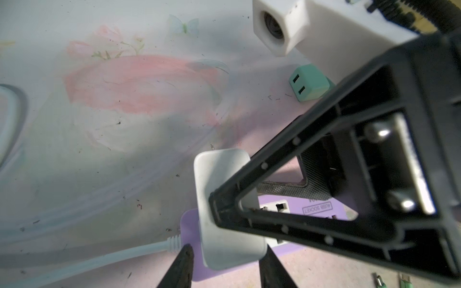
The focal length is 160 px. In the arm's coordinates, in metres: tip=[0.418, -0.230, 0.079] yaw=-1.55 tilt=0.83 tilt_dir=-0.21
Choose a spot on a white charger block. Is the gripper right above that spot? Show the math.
White charger block: pixel (231, 248)
Going straight down, the gripper lands at: (209, 233)
Offset right in the picture: about -0.001 m
Offset up in the picture: about 0.001 m
Picture right, in the arm's axes = (cos(yaw), sin(yaw)) = (cos(-1.55), sin(-1.55)) = (0.021, -1.000)
Picture up, in the arm's axes = (-sin(yaw), cos(yaw)) = (1.000, 0.021)
Move = offset right * picture right + offset up * picture up = -0.001 * (0.021, -1.000) + 0.001 * (1.000, 0.021) = (0.001, 0.001) m
Goal = tip + move = (0.418, -0.230) + (0.001, 0.001) = (0.419, -0.229) m
Distance to move = sqrt(0.001^2 + 0.001^2) = 0.001 m
Lined up (within 0.02 m)? 0.001 < 0.02, so yes
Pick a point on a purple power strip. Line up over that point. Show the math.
Purple power strip: pixel (191, 232)
Going straight down, the gripper lands at: (209, 233)
Offset right in the picture: about -0.018 m
Offset up in the picture: about 0.004 m
Picture right, in the arm's axes = (cos(yaw), sin(yaw)) = (cos(-1.55), sin(-1.55)) = (0.021, -1.000)
Picture up, in the arm's axes = (-sin(yaw), cos(yaw)) = (1.000, 0.021)
Move = offset right * picture right + offset up * picture up = -0.018 * (0.021, -1.000) + 0.004 * (1.000, 0.021) = (0.004, 0.018) m
Goal = tip + move = (0.418, -0.230) + (0.004, 0.018) = (0.422, -0.212) m
Distance to move = sqrt(0.004^2 + 0.018^2) = 0.018 m
Already lined up (within 0.02 m)? 0.018 < 0.02, so yes
